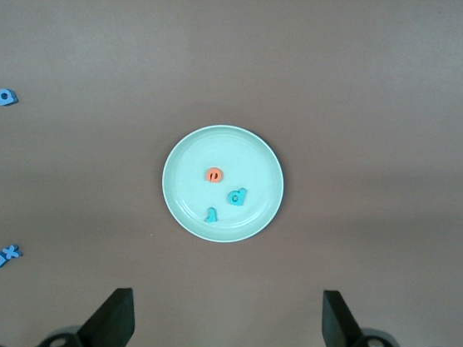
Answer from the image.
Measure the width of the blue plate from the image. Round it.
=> About 20cm.
